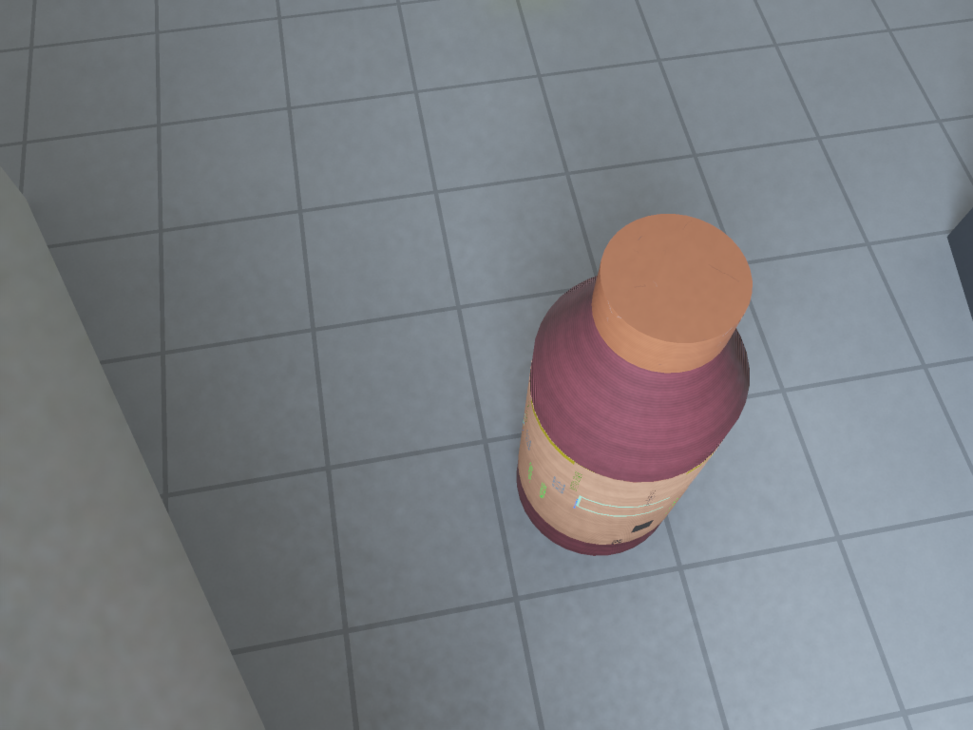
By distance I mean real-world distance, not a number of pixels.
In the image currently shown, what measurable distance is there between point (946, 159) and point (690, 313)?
24.3 cm

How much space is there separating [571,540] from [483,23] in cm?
23.6

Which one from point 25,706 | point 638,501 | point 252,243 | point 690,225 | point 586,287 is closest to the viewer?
point 25,706

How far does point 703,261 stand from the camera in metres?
0.17

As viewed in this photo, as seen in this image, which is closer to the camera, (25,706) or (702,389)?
(25,706)

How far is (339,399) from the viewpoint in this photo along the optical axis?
288 mm

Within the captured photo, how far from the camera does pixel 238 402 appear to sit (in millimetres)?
287

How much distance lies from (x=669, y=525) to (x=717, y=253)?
5.04 inches

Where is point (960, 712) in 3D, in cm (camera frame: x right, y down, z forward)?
(14.0, 10.3, 24.7)

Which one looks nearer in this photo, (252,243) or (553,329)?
(553,329)

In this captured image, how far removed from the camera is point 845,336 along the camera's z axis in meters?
0.30

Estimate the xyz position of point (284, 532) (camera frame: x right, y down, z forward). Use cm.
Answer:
(-6.5, 5.4, 26.7)

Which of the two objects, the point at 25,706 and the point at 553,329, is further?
the point at 553,329

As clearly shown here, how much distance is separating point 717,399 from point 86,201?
26.0 centimetres

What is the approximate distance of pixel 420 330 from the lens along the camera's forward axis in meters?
0.30

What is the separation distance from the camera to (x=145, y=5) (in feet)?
1.22

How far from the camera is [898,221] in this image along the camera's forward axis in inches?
12.77

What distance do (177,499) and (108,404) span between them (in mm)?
38

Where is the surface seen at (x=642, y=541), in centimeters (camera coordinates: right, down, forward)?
(5.0, 5.6, 26.6)

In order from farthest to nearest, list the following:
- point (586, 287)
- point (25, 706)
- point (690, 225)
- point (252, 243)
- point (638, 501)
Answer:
point (252, 243) > point (638, 501) > point (586, 287) > point (690, 225) > point (25, 706)

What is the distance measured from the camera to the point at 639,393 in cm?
17.6

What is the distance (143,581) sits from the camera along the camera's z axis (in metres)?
0.20

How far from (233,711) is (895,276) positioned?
270 millimetres
